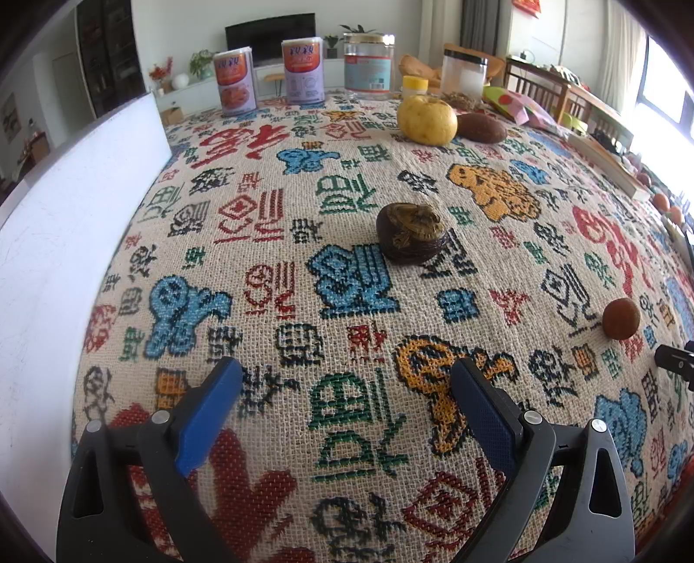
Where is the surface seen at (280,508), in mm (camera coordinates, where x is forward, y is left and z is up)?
(75, 26, -89)

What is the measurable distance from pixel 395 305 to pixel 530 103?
1.853 feet

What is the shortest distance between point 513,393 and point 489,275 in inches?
2.84

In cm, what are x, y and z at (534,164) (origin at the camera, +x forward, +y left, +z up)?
(25.9, -24.1, 15.2)

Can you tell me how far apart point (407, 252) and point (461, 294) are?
0.038 meters

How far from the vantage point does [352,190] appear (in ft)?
0.650

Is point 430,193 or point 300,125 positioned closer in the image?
point 430,193

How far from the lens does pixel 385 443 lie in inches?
3.65

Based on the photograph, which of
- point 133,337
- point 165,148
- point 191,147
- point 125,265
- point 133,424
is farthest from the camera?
point 191,147

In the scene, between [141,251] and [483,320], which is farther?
[141,251]

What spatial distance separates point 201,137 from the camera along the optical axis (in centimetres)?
30.1

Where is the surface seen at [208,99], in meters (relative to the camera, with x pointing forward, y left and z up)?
(1.932, 1.348, 1.803)

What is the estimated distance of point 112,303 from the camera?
13.2 centimetres

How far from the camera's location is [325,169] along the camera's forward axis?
0.218 meters

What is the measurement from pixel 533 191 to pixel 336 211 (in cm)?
20.1

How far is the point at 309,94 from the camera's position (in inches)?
13.65

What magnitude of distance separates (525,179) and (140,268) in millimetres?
364

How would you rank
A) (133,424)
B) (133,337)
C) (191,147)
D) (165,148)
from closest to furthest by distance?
1. (133,424)
2. (133,337)
3. (165,148)
4. (191,147)

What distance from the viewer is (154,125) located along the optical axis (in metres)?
0.216

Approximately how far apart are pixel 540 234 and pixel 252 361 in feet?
0.722

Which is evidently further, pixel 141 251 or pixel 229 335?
pixel 141 251

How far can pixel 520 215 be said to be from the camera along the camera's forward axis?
18.7 centimetres

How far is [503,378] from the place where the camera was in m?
0.107
